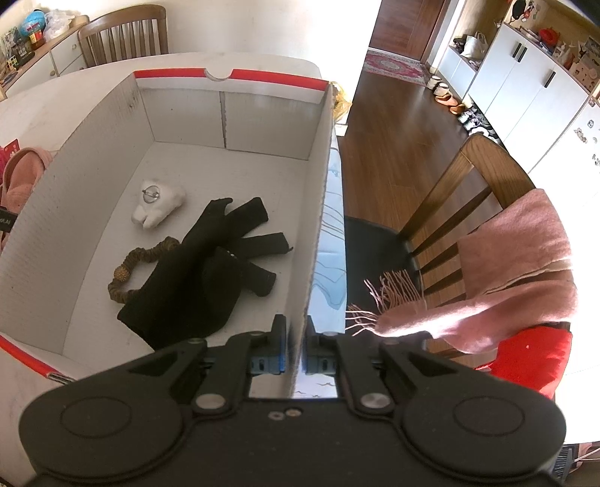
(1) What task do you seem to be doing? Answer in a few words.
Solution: Moving small items into or out of a box
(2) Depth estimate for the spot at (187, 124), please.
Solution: Roughly 10.9 in
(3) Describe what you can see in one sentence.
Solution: A black gripper is held over the edge of an open box on a table, with a black glove, a brown beaded or scrunched band and a small white plush item inside, and a wooden chair with a pink fringed scarf over it nearby.
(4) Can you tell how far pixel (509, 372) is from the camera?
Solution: Roughly 10.1 in
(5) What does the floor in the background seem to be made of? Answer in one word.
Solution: Wood
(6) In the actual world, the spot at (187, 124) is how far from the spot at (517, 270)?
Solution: Roughly 19.4 in
